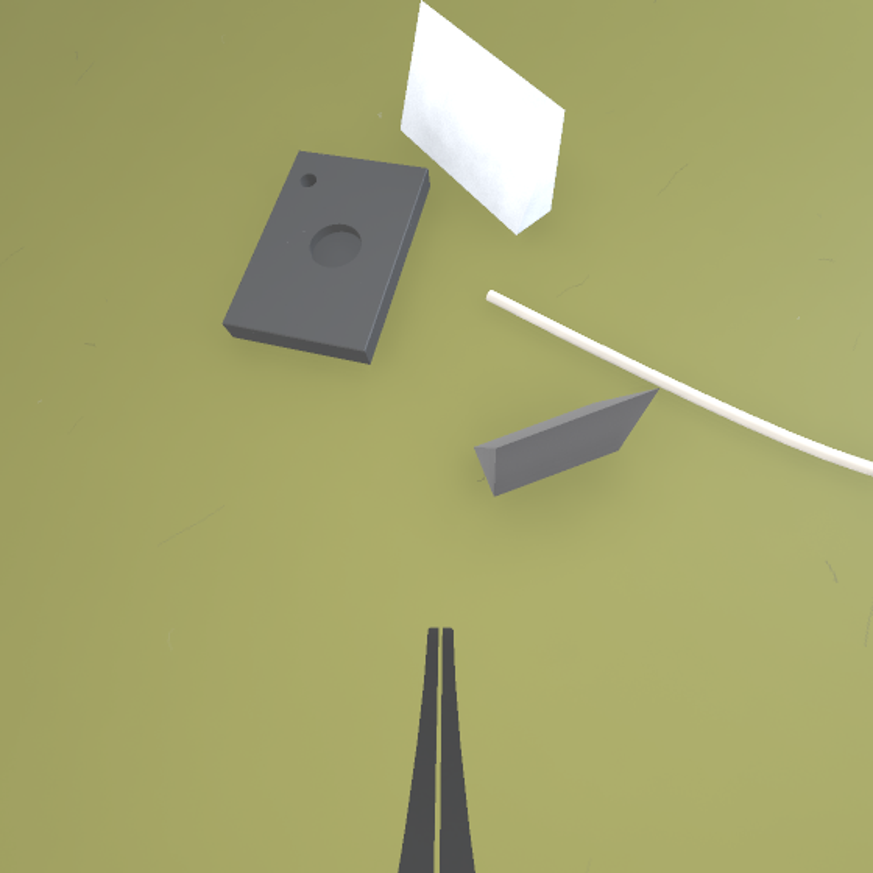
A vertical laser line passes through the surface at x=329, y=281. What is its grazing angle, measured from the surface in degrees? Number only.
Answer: 90
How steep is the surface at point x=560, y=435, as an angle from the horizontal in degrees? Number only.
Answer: 90
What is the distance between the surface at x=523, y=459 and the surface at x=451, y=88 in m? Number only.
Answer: 0.181
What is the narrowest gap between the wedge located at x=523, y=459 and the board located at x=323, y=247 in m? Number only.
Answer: 0.059
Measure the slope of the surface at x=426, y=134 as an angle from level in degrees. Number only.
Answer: 68
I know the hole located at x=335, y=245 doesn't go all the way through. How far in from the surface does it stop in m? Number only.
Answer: 0.005
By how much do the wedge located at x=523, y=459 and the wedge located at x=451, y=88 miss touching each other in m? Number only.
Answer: 0.091
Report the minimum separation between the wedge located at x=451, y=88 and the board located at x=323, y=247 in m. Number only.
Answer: 0.012
